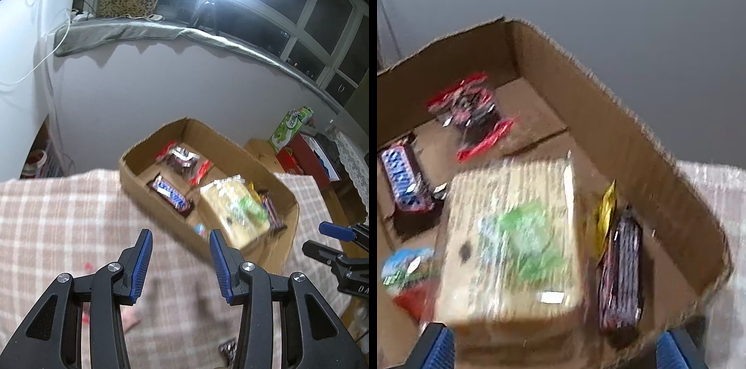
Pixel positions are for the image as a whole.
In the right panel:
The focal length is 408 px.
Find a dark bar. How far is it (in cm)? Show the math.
Position in the image: (622, 274)
Opposite edges: (600, 277), (642, 277)
Apparent size = 642 - 600 = 42 px
True size ≈ 2.2 cm
Distance = focal length * true size / apparent size = 408 * 2.2 / 42 = 21.4 cm
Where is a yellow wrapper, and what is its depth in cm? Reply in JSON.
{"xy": [606, 215], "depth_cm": 22.9}
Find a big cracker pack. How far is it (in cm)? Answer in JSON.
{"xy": [513, 247], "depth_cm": 21.0}
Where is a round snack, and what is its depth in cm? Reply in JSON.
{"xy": [405, 274], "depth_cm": 23.2}
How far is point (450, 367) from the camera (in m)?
0.116
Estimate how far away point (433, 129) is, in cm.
31.9
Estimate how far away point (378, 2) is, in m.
0.657
